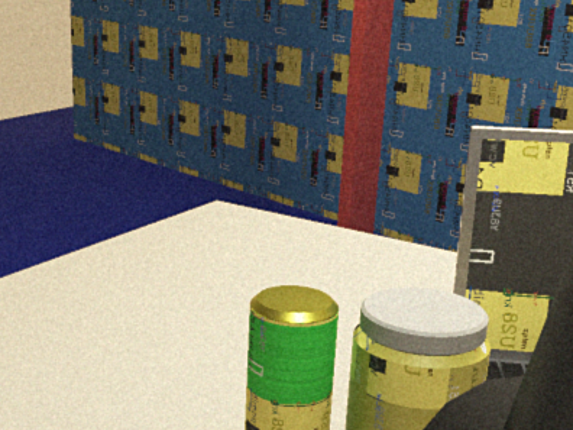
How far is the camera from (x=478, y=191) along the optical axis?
2.499 feet

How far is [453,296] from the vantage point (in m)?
0.591

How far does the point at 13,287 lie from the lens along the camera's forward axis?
0.909m

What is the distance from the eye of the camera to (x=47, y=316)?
2.768 ft

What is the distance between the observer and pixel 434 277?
100.0 cm

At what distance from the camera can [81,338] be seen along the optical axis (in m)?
0.802

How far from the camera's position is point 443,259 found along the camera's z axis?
1.056 meters

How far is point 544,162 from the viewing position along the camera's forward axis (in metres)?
0.755
